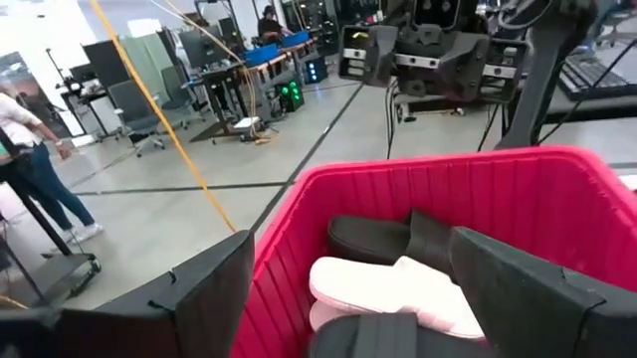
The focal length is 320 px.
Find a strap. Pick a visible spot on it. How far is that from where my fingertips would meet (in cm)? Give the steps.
Where the fingertips would meet: pixel (351, 238), depth ≈ 11.0 cm
Strap: pixel (388, 329), depth ≈ 36.8 cm
Ahead = object depth − fingertip depth = 36.8 − 11.0 = 25.8 cm
Right of the fingertips ≈ 6.7 cm
Down from the fingertips ≈ 15.0 cm
Straight-line distance = √(ahead² + right² + down²) = √(25.8² + 6.7² + 15.0²) = 30.6 cm
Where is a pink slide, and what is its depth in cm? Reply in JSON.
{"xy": [359, 287], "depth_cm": 44.4}
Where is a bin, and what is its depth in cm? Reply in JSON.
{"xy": [540, 197], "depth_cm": 49.8}
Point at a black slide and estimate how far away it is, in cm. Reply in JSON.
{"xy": [372, 242], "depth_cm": 52.5}
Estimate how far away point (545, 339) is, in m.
0.07
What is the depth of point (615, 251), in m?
0.35
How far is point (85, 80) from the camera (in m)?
5.20
